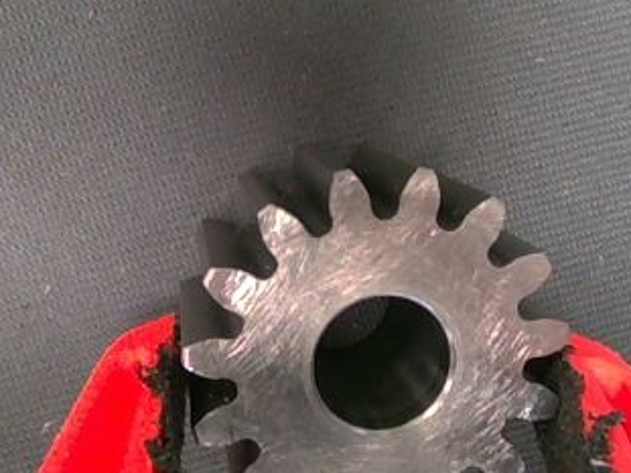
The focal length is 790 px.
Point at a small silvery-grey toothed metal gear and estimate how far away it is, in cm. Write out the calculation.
Pixel: (378, 419)
Endpoints: (258, 213), (463, 468)
Size in pixels = √((463 − 258)² + (468 − 213)²) = 327 px
Real size ≈ 3.7 cm
Depth = focal length × real size / size in pixels = 790 × 3.7 / 327 = 8.9 cm
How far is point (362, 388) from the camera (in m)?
0.093
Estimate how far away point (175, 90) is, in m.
0.101
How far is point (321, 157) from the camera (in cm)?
9.6
